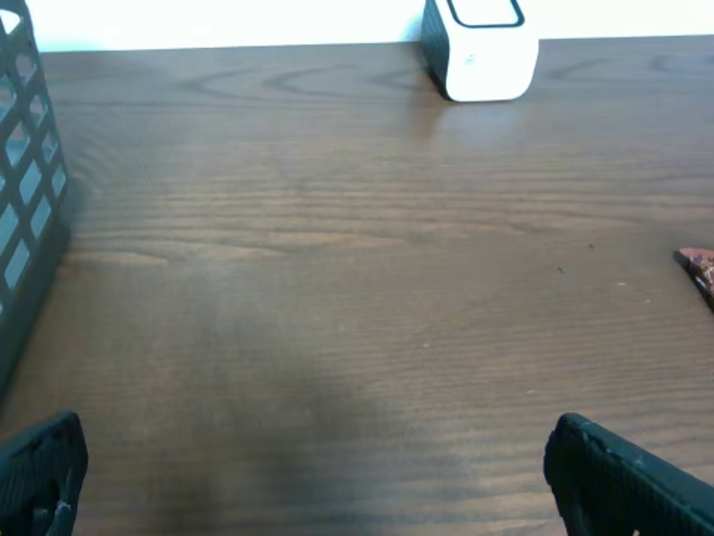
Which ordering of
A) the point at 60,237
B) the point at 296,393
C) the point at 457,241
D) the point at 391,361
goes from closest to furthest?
the point at 296,393 → the point at 391,361 → the point at 60,237 → the point at 457,241

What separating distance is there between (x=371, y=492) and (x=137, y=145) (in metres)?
0.323

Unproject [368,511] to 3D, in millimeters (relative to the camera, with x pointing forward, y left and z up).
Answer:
(211, -4, -106)

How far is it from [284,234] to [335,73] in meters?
0.254

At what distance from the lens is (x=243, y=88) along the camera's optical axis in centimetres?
46.6

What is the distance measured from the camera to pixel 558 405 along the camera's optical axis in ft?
0.848

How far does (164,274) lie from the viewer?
11.48 inches

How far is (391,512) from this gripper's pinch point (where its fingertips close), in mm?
140

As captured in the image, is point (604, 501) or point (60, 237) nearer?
point (604, 501)

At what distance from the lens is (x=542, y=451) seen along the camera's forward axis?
0.240 metres

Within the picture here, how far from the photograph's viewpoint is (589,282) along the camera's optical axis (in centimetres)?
32.4

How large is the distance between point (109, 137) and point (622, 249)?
406 mm

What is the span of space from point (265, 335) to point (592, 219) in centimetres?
25.6

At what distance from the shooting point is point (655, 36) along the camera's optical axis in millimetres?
644

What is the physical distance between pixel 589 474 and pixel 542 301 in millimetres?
234

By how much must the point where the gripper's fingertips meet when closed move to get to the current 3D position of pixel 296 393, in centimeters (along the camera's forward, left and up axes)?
(15.1, 2.2, -3.1)

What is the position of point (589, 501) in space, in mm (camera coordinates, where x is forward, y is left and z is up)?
(86, -40, -40)

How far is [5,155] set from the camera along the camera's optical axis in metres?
0.200

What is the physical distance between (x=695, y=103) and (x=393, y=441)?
49.6 cm

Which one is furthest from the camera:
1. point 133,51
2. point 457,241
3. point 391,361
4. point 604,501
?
point 133,51

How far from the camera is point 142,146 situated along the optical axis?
384 millimetres

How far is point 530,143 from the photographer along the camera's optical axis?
436mm

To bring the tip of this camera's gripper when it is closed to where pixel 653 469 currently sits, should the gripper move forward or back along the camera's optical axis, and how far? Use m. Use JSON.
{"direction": "back", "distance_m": 0.020}

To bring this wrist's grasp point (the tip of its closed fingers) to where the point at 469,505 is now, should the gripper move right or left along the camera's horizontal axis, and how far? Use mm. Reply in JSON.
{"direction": "right", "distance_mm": 59}

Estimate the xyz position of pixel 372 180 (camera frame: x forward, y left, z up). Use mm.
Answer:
(378, -11, 68)

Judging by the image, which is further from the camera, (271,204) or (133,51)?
(133,51)
